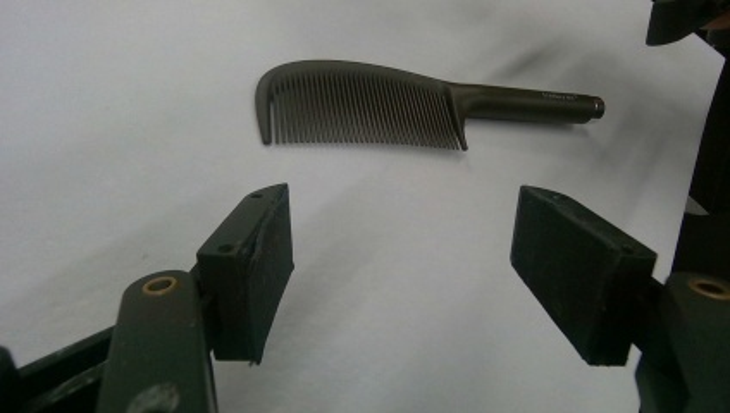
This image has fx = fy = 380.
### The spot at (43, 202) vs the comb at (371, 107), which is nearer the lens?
The spot at (43, 202).

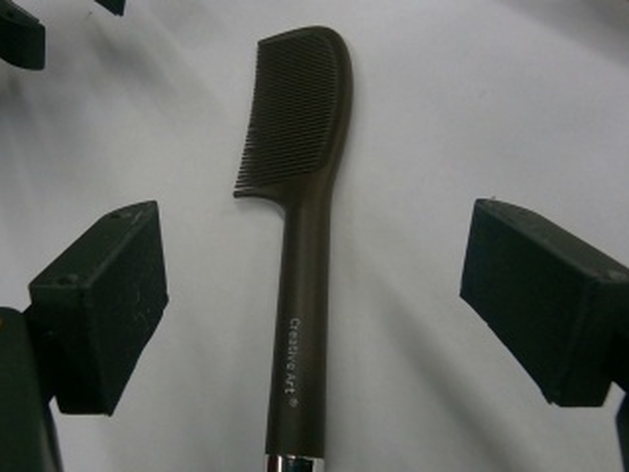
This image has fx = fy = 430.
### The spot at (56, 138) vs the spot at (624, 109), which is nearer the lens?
The spot at (624, 109).

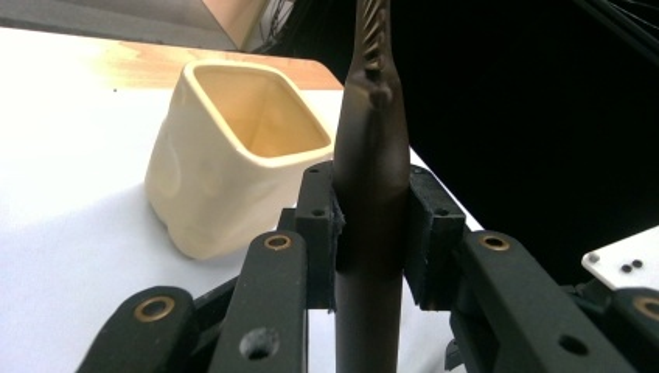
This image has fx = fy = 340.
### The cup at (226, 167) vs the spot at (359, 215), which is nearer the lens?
The spot at (359, 215).

